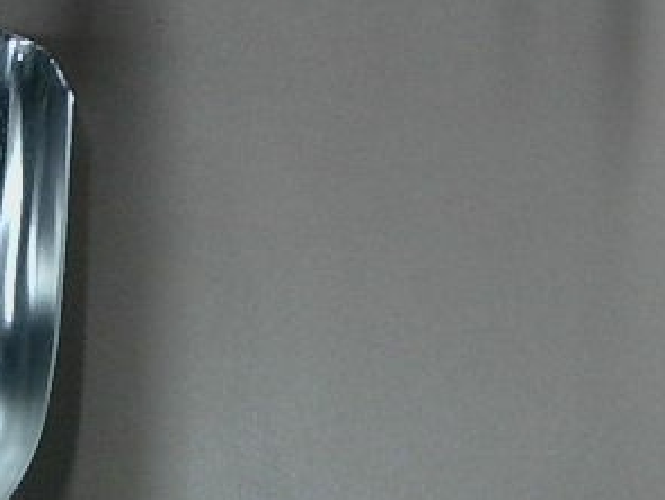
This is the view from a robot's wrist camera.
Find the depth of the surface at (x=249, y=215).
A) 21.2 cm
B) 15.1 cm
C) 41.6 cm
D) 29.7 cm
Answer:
D) 29.7 cm
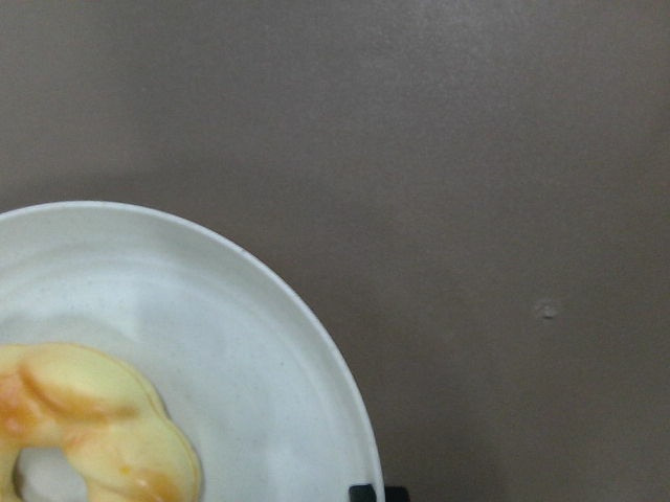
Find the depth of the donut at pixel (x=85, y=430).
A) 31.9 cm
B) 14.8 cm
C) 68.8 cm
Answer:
B) 14.8 cm
